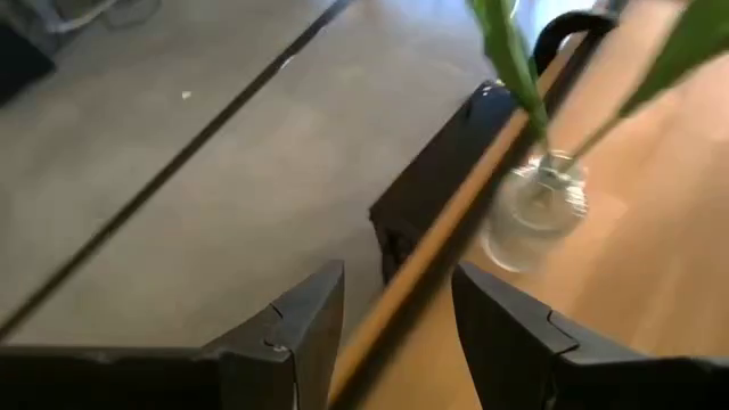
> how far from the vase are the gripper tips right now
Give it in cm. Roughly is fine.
19
